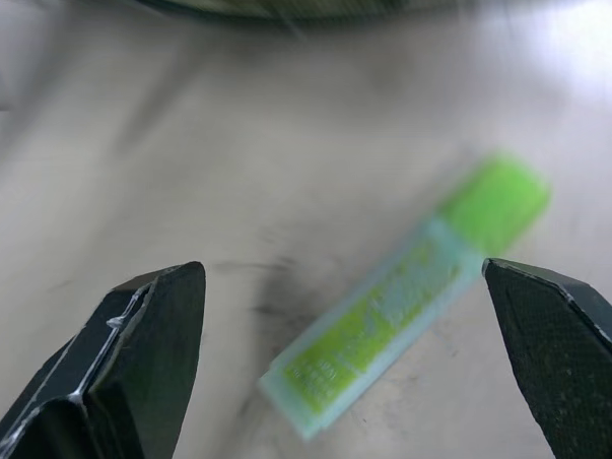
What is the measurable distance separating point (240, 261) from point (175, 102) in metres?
0.063

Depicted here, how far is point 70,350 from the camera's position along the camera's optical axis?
0.059 meters

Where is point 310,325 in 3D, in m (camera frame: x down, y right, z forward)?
(0.027, 0.001, 0.114)

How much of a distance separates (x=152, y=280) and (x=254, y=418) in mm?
55

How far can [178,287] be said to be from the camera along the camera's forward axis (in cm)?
8.0

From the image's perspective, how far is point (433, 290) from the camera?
0.109 meters

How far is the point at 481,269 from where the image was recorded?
107 millimetres

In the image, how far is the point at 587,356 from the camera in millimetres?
65

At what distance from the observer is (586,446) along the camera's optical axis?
66mm

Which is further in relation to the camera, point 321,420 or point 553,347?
point 321,420

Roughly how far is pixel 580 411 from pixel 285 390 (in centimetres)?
6.2

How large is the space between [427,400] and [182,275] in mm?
73

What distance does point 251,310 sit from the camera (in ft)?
0.385

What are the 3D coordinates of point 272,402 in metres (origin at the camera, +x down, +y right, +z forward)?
(0.047, -0.009, 0.108)

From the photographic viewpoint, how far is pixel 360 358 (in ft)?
0.341

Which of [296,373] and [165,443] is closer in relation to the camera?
[165,443]

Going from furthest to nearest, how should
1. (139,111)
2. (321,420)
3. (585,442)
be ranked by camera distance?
(139,111) → (321,420) → (585,442)

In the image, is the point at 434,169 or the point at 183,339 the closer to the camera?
the point at 183,339

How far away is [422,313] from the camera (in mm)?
108

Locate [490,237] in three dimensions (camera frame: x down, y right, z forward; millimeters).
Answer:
(2, 51, 112)

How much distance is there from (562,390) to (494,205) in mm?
56

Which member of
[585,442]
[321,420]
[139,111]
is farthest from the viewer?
[139,111]
